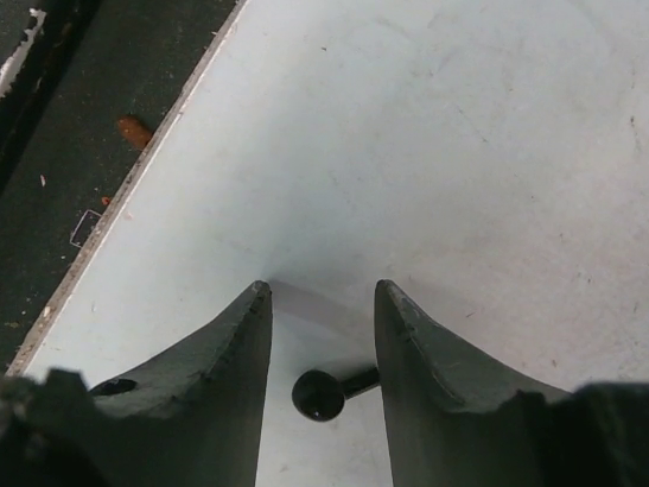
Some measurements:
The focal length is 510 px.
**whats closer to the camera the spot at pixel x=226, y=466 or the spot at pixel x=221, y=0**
the spot at pixel x=226, y=466

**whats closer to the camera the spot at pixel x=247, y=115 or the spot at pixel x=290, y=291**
the spot at pixel x=247, y=115

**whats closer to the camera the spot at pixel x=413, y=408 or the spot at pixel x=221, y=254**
the spot at pixel x=413, y=408

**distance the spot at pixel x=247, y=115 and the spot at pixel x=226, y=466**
8.1 centimetres

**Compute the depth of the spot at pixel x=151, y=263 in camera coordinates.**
14.1 centimetres

